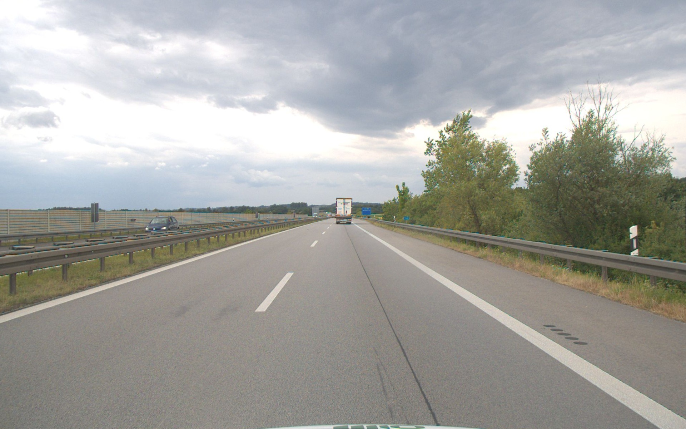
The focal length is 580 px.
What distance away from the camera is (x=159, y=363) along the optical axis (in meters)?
5.83

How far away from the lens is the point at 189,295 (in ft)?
34.4

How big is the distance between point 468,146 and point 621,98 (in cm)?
1808

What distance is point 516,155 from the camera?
125 ft

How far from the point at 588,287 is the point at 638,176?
35.5 ft

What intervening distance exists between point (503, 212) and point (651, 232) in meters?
19.9

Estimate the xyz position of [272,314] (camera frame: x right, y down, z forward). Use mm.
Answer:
(-1153, 1476, 8681)

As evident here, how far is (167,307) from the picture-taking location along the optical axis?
9.16 m

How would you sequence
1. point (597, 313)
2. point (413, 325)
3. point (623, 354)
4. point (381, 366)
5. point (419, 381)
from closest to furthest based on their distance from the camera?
point (419, 381)
point (381, 366)
point (623, 354)
point (413, 325)
point (597, 313)

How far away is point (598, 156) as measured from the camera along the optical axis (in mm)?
20372

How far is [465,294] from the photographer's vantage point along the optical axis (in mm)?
10961

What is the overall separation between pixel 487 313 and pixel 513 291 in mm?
2821

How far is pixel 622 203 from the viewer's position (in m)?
22.1

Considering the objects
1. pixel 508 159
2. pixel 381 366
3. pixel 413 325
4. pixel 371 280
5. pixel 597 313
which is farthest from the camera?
pixel 508 159

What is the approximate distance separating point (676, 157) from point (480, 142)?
61.8 feet

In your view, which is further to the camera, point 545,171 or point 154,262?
point 545,171

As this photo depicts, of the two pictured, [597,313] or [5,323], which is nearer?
[5,323]

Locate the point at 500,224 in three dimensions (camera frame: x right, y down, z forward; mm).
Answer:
(9887, 843, 37622)

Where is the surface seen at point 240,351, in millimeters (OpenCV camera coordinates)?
(-1191, 1469, 6332)

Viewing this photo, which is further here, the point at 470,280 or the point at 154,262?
the point at 154,262

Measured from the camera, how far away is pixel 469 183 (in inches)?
1443

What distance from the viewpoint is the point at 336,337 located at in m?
7.11

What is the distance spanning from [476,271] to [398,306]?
6.46 m
